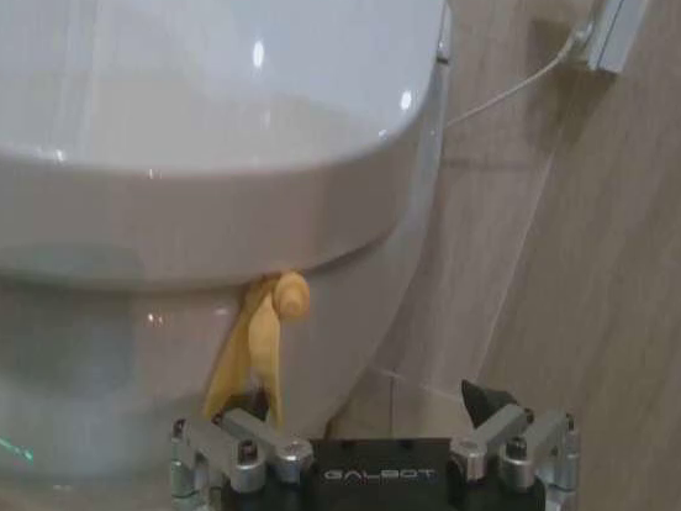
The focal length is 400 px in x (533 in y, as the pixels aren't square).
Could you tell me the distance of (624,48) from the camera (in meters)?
0.596

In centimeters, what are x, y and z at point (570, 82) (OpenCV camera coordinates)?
(43.0, -24.3, 73.9)

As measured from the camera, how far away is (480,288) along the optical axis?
34.36 inches

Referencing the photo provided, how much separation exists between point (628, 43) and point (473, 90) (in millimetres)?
255

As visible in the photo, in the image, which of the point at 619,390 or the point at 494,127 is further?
the point at 494,127

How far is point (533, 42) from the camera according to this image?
0.741 meters

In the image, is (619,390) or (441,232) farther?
(441,232)

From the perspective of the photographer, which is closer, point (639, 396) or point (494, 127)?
point (639, 396)

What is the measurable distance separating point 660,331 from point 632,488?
0.154 metres

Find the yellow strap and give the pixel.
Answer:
(253, 342)

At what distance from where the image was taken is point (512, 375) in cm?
71.8

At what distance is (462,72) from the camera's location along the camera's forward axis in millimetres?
774

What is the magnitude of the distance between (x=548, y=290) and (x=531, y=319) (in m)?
0.047

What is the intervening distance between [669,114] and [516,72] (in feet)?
0.909

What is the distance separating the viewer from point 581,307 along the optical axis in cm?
65.9

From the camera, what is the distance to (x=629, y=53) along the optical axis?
1.985ft

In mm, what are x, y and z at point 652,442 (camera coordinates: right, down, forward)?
(381, 171, 470)

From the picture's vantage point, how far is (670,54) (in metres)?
0.539
